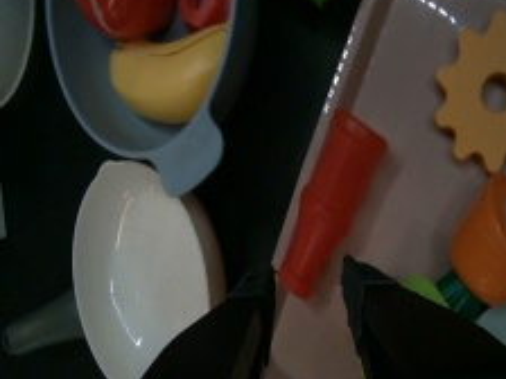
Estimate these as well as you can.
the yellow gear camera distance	0.18 meters
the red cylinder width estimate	0.03 meters
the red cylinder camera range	0.19 meters
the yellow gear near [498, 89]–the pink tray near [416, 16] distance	0.05 meters
